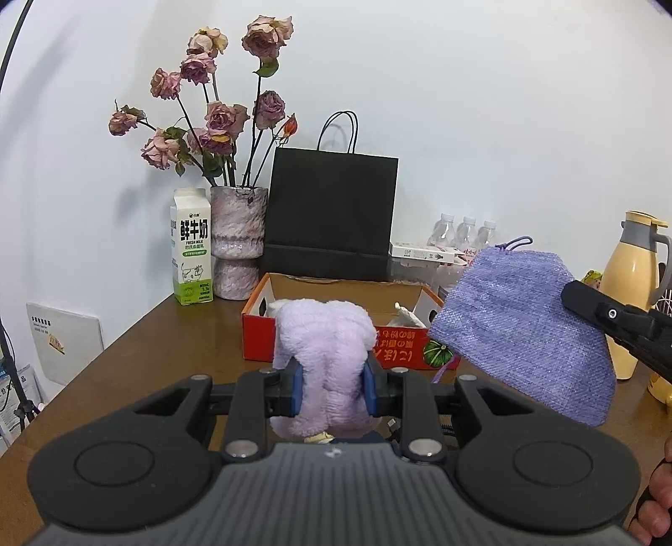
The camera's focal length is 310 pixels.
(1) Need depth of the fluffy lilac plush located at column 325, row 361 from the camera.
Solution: The estimated depth of the fluffy lilac plush located at column 325, row 361 from the camera is 0.13 meters.
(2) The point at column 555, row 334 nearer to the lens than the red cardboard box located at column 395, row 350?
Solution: yes
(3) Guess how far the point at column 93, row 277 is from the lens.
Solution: The distance from the camera to the point at column 93, row 277 is 0.74 meters.
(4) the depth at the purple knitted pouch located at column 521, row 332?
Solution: Along the camera's viewing axis, the purple knitted pouch located at column 521, row 332 is 0.17 meters out.
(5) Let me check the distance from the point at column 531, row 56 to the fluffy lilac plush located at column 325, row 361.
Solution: The distance of the point at column 531, row 56 from the fluffy lilac plush located at column 325, row 361 is about 1.02 meters.
